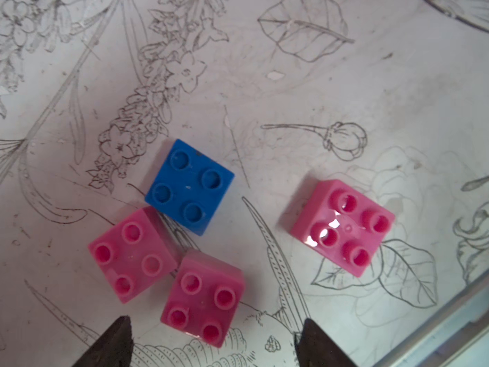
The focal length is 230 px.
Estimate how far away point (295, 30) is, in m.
0.123
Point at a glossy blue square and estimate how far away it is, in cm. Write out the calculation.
Pixel: (191, 183)
Opposite edges: (172, 218), (206, 156)
Span in the image = √((206 - 172)² + (218 - 156)²) = 71 px
Physical span ≈ 3.1 cm
Depth = focal length × physical span / span in the image = 230 × 3.1 / 71 = 10.0 cm
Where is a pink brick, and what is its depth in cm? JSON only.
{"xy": [342, 225], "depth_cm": 10.7}
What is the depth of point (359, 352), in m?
0.127
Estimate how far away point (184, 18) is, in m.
0.125
